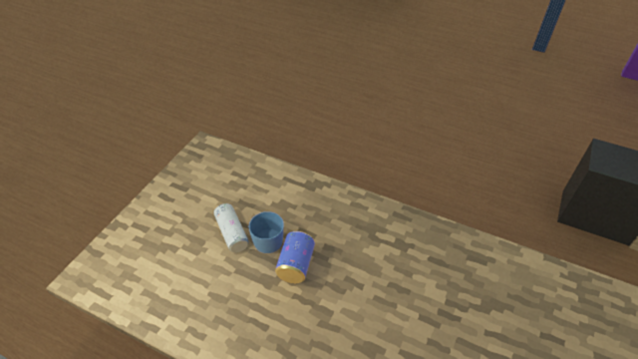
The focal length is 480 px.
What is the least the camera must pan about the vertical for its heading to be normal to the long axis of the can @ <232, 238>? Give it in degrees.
64
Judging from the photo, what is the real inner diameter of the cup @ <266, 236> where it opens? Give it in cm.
8.4
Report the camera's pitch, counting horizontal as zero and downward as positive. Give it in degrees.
47
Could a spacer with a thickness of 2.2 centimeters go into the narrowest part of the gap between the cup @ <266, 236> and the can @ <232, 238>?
no
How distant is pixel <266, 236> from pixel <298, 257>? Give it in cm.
15.5
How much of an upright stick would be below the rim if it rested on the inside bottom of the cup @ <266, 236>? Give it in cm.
6.5
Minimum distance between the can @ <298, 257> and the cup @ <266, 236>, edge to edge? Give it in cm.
1.1
